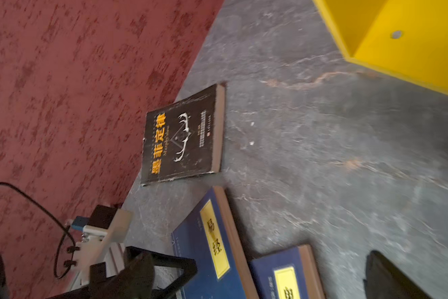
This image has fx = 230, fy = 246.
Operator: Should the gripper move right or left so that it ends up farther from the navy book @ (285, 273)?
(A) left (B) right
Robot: A
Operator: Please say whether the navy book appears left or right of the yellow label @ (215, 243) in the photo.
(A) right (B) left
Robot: A
